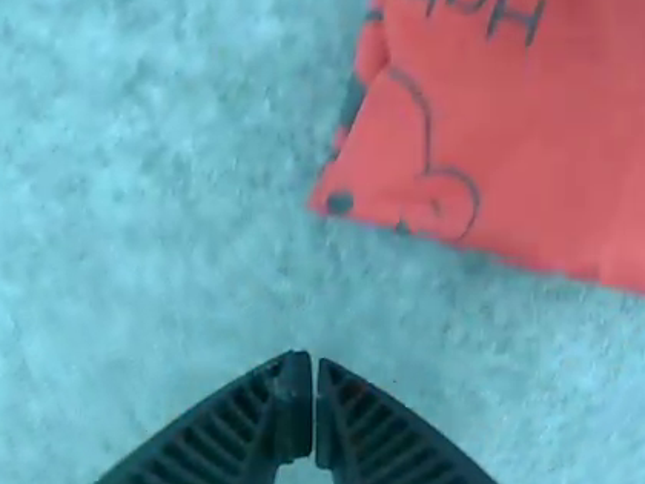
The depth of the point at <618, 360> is 26.0 centimetres.
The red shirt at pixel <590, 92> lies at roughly 22.1 centimetres from the camera.
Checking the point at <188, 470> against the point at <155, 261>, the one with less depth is the point at <188, 470>.
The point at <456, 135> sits 22.8 centimetres from the camera.
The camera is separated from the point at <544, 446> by 26.7 centimetres.
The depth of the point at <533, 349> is 25.9 centimetres.
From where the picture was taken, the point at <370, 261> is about 25.1 centimetres away.
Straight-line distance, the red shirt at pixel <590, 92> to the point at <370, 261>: 9.3 centimetres.
